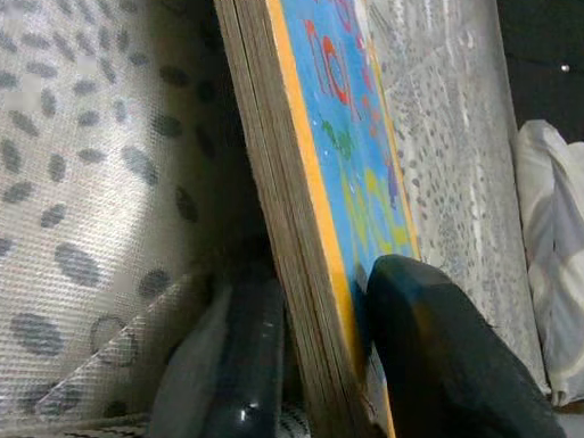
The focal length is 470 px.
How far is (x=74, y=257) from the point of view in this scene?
0.267ft

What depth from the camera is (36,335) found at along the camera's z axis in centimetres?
7.3

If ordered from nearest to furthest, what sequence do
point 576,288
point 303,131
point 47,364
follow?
point 47,364 < point 303,131 < point 576,288

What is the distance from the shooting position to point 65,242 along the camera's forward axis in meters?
0.08

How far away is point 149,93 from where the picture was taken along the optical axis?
0.341ft

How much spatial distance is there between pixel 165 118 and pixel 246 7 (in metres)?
0.03

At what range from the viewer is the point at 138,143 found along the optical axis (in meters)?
0.10

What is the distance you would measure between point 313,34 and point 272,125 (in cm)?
4.2

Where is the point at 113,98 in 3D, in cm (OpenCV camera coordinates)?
(-3.7, -2.5, 9.6)

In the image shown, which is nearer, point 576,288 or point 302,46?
point 302,46

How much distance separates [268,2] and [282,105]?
0.069 ft

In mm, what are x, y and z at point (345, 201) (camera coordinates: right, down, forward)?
(12, -4, 107)

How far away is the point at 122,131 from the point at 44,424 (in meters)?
0.06

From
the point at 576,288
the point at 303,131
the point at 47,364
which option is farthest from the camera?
the point at 576,288

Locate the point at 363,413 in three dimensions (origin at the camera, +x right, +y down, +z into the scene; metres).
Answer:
(0.012, 0.033, 0.078)

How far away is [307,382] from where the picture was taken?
0.08 m

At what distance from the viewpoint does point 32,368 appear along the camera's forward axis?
0.07 metres

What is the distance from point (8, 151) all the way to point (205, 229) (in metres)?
0.04

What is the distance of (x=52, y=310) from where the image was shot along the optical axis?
76 millimetres

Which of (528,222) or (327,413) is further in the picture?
(528,222)

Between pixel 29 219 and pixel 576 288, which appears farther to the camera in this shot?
pixel 576 288

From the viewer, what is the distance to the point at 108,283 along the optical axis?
0.277 feet

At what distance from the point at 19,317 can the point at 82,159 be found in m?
0.03
